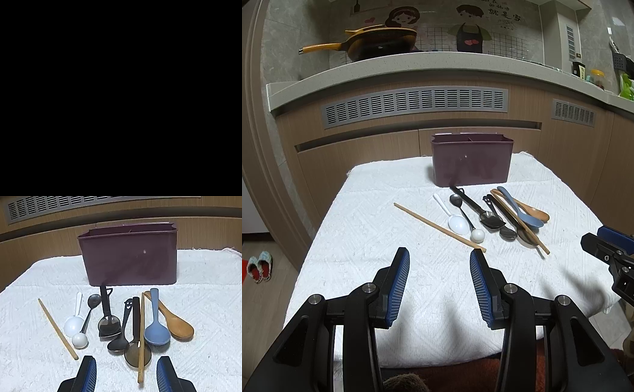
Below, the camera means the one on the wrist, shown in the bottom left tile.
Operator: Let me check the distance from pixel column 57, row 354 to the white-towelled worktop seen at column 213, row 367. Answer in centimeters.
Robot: roughly 20.3 centimeters
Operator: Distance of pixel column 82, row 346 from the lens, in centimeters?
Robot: roughly 28.0 centimeters
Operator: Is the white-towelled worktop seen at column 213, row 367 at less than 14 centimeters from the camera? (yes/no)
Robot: no
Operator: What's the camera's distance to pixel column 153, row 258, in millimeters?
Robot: roughly 383 millimeters
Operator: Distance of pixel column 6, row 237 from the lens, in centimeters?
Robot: roughly 65.4 centimeters
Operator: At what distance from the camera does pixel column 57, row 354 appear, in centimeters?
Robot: roughly 27.6 centimeters
